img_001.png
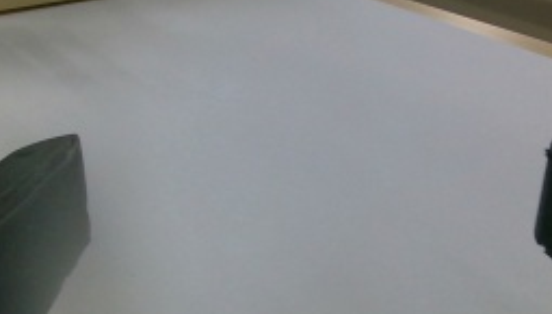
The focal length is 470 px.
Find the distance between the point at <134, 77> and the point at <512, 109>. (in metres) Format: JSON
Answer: {"value_m": 0.275}
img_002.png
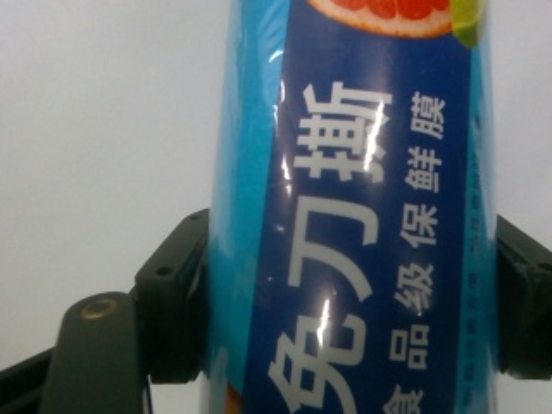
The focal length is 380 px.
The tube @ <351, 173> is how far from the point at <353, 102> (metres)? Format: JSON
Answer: {"value_m": 0.012}
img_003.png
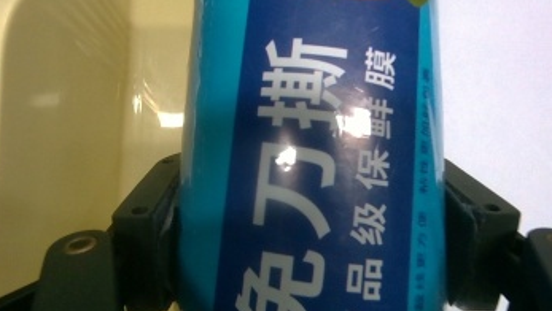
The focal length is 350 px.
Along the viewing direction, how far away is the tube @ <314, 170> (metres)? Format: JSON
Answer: {"value_m": 0.063}
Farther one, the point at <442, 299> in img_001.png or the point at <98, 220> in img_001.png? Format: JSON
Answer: {"value": "point at <98, 220> in img_001.png"}
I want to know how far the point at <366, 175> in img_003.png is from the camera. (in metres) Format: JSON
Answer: {"value_m": 0.064}
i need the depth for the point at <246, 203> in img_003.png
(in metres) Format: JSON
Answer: {"value_m": 0.064}
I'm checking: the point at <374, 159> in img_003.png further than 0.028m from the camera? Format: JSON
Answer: {"value": true}
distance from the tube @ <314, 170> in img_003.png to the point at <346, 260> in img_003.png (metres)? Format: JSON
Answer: {"value_m": 0.017}
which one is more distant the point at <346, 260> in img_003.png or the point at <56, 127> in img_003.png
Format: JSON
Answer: {"value": "point at <56, 127> in img_003.png"}
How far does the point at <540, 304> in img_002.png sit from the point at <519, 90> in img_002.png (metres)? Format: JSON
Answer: {"value_m": 0.149}
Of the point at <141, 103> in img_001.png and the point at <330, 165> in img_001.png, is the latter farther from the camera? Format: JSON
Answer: {"value": false}
